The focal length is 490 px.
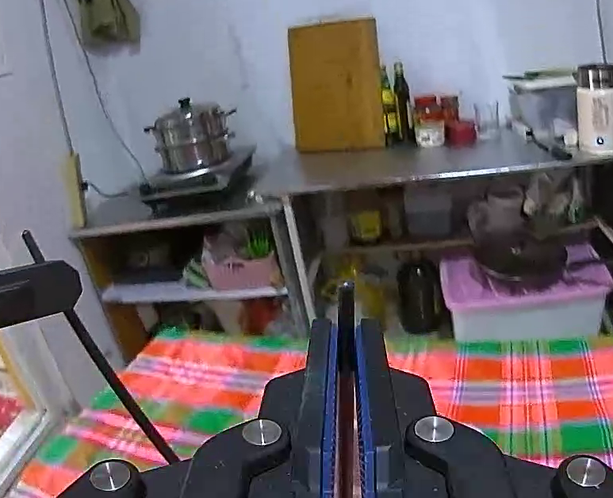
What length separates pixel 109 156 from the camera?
5.558 ft

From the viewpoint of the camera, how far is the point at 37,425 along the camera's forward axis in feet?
4.64

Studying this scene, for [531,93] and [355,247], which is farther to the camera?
[355,247]

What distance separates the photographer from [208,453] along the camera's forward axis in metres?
0.07

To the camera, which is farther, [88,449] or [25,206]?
[25,206]

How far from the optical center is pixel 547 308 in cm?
132.6

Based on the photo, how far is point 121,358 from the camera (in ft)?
5.67

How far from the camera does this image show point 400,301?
1.84m

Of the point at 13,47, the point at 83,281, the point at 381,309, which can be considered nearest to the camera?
the point at 13,47

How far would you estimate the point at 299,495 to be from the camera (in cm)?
6.9

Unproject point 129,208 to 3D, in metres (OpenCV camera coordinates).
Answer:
(-0.596, -0.129, 1.564)

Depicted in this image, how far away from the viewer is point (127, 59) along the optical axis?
5.659ft

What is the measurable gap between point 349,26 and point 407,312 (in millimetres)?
1066

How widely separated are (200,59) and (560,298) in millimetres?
1483

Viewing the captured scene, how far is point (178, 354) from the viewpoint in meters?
0.73

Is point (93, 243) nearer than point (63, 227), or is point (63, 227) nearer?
point (63, 227)

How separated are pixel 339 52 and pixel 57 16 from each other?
995 mm

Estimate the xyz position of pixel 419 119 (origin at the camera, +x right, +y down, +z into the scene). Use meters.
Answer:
(0.379, -0.433, 1.567)

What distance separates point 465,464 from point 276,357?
63.3cm

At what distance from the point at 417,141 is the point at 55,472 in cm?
139.6

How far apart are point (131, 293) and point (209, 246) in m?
0.36

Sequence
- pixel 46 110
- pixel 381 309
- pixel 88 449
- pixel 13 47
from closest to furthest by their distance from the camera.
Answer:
pixel 88 449
pixel 13 47
pixel 46 110
pixel 381 309

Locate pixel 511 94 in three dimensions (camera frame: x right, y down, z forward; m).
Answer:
(0.689, -0.514, 1.482)
